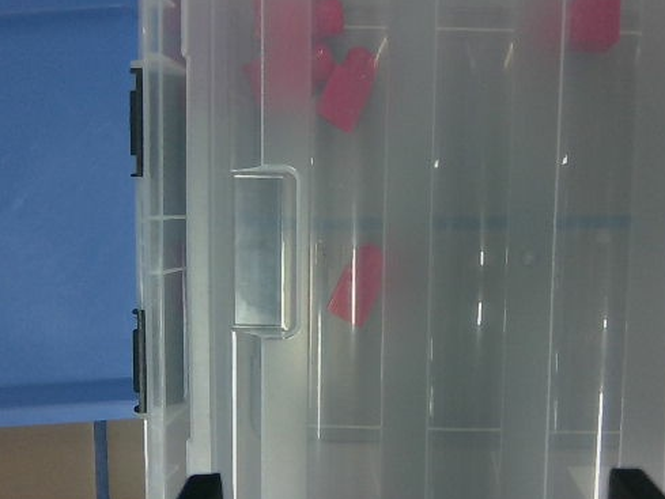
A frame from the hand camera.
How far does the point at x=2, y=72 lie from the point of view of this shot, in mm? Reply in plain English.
The point at x=2, y=72 appears at a camera distance of 481mm.
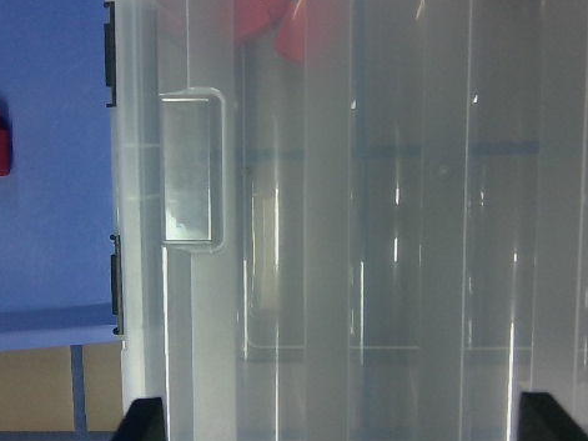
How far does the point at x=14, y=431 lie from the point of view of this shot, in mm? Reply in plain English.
The point at x=14, y=431 appears at a camera distance of 495mm.
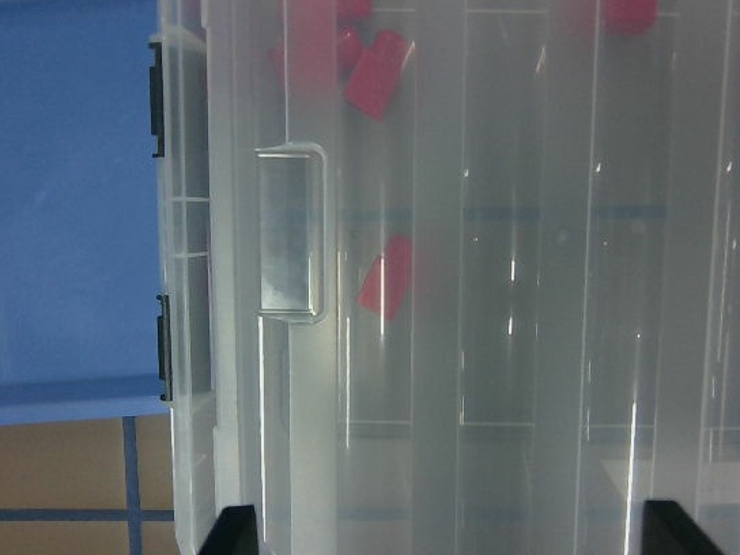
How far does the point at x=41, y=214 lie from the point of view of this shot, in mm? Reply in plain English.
The point at x=41, y=214 appears at a camera distance of 479mm.
